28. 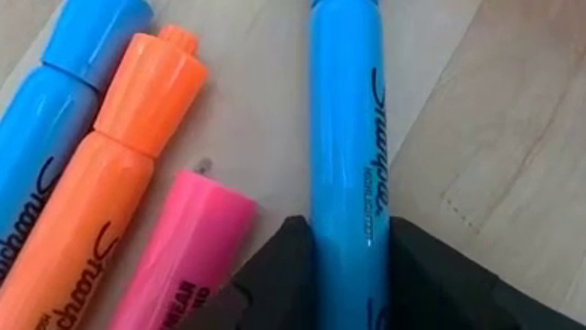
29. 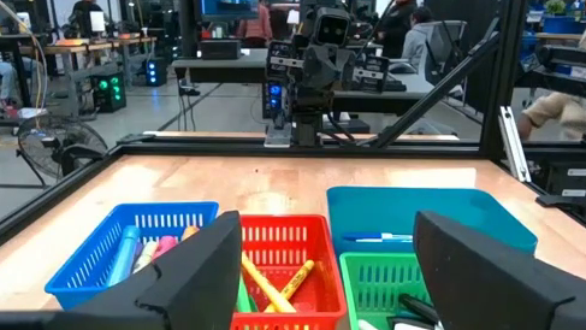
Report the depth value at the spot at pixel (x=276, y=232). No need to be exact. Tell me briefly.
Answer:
It's about 0.40 m away.
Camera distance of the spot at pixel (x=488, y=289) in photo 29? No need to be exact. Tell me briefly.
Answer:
The camera is 0.07 m from the spot at pixel (x=488, y=289) in photo 29.
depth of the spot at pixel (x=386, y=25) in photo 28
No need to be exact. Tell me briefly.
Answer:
The depth is 0.11 m.
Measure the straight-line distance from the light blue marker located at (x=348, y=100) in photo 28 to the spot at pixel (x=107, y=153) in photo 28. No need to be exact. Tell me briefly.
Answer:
Roughly 0.05 m.
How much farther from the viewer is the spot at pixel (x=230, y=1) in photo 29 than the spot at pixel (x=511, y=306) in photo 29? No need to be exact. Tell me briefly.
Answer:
About 1.11 m.
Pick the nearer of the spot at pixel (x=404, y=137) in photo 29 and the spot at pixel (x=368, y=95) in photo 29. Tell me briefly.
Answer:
Looks like the spot at pixel (x=404, y=137) in photo 29.
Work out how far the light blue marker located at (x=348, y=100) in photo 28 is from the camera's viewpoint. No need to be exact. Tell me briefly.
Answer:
I'd estimate 0.09 m.
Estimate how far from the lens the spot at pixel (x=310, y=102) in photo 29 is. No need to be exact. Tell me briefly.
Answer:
Looks like 0.72 m.
